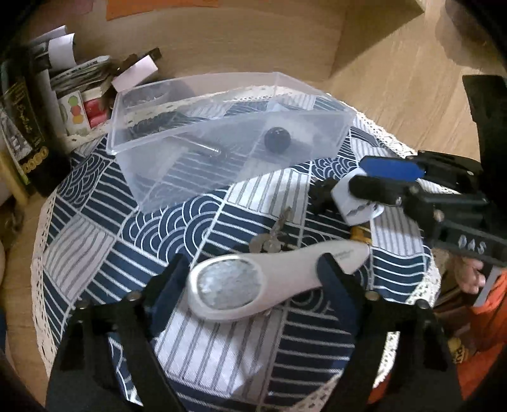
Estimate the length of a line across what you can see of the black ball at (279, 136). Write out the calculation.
Real size ≈ 2.6 cm
Opposite edges: (268, 150), (286, 129)
Size in the image = √((286 − 268)² + (150 − 129)²) = 28 px
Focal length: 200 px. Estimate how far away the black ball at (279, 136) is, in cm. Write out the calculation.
Distance = focal length × real size ÷ size in the image = 200 × 2.6 ÷ 28 = 18.6 cm
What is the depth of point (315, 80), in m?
0.420
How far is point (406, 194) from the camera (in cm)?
9.4
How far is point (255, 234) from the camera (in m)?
0.159
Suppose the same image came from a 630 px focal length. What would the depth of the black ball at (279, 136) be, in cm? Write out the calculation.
Distance = focal length × real size ÷ size in the image = 630 × 2.6 ÷ 28 = 58.5 cm
